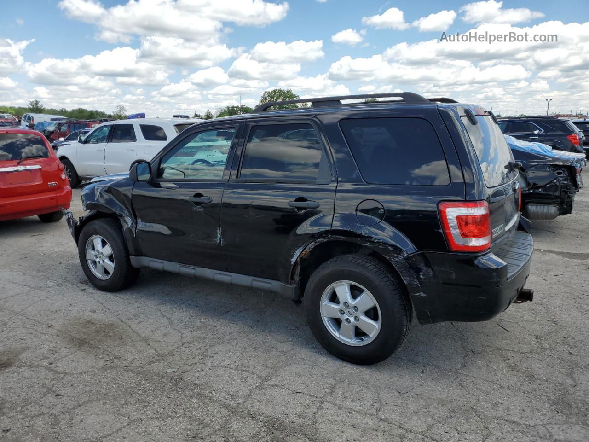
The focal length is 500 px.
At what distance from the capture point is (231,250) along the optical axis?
410cm

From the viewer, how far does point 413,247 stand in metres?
3.23

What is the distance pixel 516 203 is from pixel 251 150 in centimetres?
218

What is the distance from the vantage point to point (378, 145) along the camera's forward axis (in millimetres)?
3461

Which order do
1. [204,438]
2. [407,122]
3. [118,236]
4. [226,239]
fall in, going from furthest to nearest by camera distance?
[118,236] > [226,239] > [407,122] > [204,438]

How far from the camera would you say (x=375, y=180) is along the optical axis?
342 cm

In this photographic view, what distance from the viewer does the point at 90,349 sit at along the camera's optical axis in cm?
386

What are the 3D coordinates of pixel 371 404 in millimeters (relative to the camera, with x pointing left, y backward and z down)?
(-476, -3066, 1134)

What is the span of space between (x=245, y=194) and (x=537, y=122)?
12.5m

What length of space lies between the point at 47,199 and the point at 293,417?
21.1 ft

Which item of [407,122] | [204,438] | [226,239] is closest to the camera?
[204,438]

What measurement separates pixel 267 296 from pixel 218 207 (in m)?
1.28

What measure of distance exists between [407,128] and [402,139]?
83mm

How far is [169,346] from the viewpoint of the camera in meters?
3.89

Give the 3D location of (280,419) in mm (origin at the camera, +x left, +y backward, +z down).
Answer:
(86, -2934, 1169)

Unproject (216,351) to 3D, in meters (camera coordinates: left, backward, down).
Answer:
(0.60, -3.81, 1.00)

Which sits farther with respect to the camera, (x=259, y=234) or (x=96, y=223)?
(x=96, y=223)

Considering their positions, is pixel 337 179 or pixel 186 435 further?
pixel 337 179

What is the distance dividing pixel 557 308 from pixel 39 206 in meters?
7.20

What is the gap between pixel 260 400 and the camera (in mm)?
3123

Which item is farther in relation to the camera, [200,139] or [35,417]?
[200,139]

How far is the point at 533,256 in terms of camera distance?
6.29 meters

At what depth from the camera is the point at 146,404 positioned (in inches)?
122
